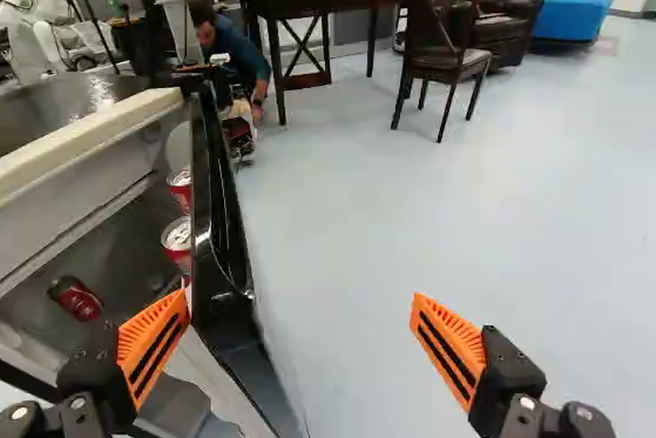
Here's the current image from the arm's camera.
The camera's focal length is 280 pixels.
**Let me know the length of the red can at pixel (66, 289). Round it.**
11 cm

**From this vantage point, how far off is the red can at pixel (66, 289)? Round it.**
56 cm

